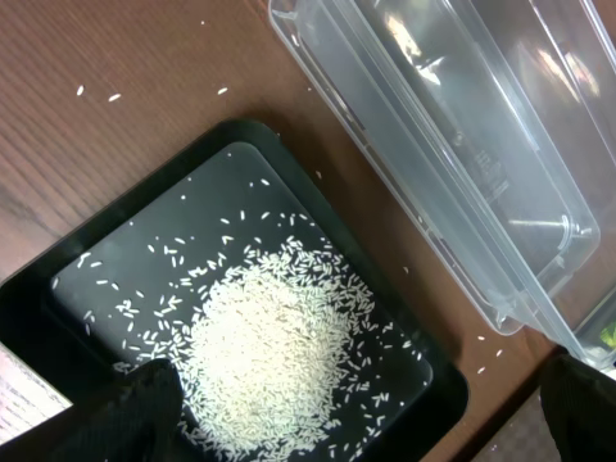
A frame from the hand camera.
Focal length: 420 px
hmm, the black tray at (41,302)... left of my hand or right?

Left

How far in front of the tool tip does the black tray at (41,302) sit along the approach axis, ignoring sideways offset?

139 millimeters

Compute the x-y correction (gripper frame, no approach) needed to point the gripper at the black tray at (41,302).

195 millimeters left, then 79 millimeters down

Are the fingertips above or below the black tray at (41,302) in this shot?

Below

